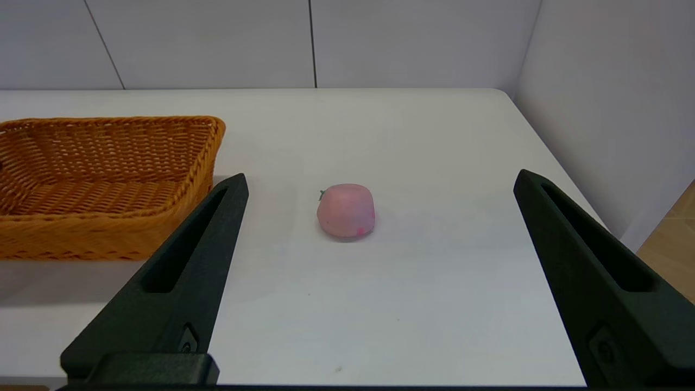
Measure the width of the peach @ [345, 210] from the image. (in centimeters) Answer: 6.5cm.
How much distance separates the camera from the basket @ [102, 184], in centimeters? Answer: 47.9cm.
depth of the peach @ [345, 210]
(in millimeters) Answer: 381mm.
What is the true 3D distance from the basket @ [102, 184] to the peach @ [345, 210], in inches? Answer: 13.7in.
